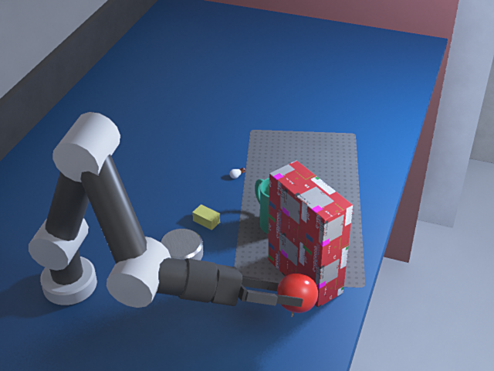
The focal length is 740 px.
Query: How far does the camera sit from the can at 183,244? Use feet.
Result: 4.7
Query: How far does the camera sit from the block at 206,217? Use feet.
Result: 4.9
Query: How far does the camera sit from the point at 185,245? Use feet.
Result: 4.7
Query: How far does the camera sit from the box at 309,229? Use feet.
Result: 4.1
